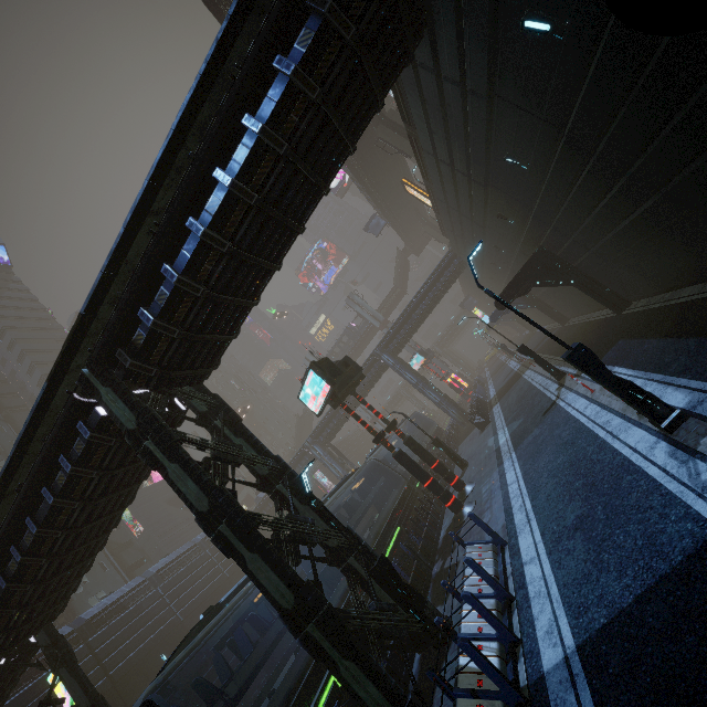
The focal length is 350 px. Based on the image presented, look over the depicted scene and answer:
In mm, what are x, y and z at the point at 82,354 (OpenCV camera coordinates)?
(-7492, 15, 9766)

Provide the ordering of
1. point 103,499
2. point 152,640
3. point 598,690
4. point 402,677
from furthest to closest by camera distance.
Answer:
point 152,640 > point 103,499 > point 402,677 > point 598,690

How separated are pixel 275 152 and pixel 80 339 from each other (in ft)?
23.1

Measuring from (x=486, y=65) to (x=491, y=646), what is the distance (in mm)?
13083

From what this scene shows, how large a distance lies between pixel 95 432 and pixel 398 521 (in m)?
13.8

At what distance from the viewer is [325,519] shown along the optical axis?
10477mm

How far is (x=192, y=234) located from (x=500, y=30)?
8530 mm

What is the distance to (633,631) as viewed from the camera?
4.98m

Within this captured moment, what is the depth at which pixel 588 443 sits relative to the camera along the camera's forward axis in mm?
10219

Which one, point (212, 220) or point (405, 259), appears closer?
point (212, 220)

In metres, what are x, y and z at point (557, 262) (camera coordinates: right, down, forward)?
(10.03, -4.48, 17.39)

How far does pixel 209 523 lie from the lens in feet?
28.5

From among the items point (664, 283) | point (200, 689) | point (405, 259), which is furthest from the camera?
point (405, 259)

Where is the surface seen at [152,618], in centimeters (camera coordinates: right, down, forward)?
(-1671, 2204, 2945)

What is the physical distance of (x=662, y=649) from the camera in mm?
4480

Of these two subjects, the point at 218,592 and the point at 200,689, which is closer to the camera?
the point at 200,689

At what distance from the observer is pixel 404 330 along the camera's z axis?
37.1 m

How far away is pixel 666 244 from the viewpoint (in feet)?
36.5

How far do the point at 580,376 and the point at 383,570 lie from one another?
11.9 metres

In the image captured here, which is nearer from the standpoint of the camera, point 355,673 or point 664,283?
point 355,673

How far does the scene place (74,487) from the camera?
10.8 m

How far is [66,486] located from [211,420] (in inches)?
177

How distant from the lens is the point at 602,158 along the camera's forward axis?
934cm
